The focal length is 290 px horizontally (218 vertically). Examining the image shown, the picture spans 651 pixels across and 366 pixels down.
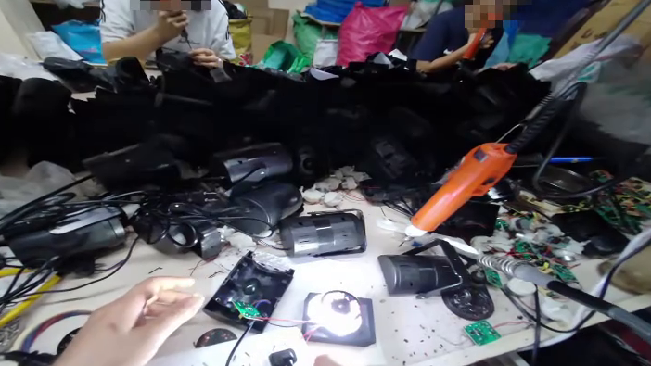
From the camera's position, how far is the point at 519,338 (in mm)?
377

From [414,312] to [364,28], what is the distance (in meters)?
2.42

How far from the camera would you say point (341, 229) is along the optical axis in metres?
0.41

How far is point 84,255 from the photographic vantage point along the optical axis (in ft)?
1.11

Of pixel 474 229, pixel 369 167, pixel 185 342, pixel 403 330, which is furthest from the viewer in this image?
pixel 369 167

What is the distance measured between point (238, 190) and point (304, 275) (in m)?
0.18

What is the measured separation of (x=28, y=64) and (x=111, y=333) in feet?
3.16

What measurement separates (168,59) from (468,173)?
1007 millimetres

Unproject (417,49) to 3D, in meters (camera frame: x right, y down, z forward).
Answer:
(0.421, -0.819, 1.556)

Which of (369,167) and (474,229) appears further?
(369,167)

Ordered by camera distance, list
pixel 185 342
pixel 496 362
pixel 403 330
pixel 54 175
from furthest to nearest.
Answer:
pixel 496 362, pixel 54 175, pixel 403 330, pixel 185 342

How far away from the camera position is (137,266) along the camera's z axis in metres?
0.36

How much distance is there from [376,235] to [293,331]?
0.798 feet

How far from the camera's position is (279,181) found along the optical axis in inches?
20.40

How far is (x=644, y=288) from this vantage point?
0.52 metres

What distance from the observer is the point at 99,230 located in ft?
1.08

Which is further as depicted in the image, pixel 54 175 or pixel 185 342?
pixel 54 175

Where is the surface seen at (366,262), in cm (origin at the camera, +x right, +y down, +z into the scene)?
(6.2, 16.0, 43.6)

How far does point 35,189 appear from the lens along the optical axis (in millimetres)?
354

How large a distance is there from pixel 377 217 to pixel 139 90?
61.1 centimetres

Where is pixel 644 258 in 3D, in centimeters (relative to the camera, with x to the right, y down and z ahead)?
(52.2, 16.8, 52.2)

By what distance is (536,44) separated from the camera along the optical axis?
263.5cm

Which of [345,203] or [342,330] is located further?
[345,203]
